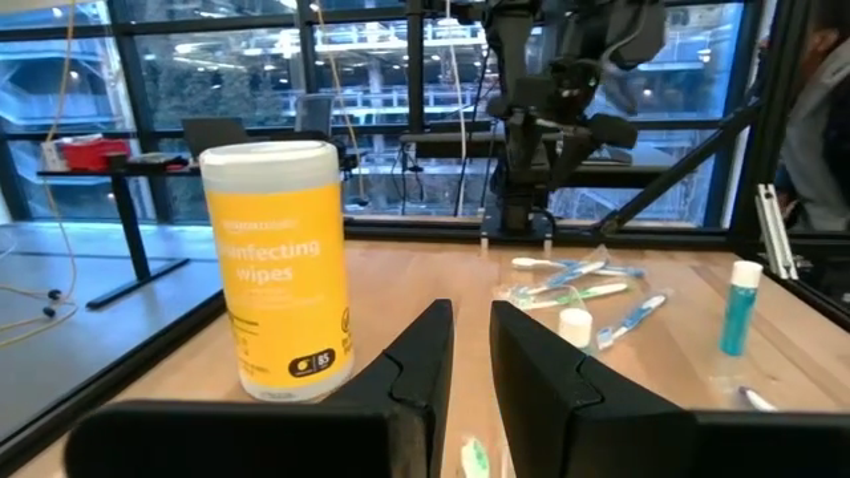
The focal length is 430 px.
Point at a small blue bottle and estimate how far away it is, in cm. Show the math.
Location: (748, 270)
Endpoints: (728, 353), (749, 261)
Span in pixels = sqrt((749 - 728)^2 + (353 - 261)^2) = 94 px
Real span ≈ 9.5 cm
Distance from the camera = focal length * real span / span in pixels = 430 * 9.5 / 94 = 43.5 cm
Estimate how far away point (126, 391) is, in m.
0.395
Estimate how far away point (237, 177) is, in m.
0.308
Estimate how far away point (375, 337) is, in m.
0.476
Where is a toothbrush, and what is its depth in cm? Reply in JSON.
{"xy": [606, 336], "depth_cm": 45.0}
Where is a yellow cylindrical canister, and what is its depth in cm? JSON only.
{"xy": [270, 179], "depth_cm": 31.0}
